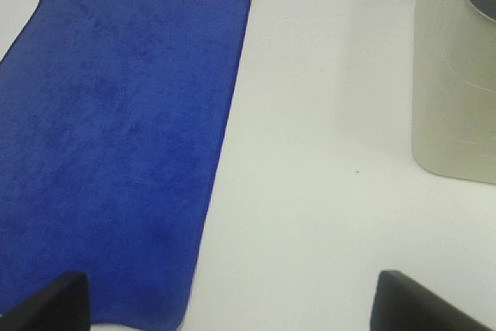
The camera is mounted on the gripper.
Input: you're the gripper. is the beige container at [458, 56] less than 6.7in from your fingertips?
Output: No.
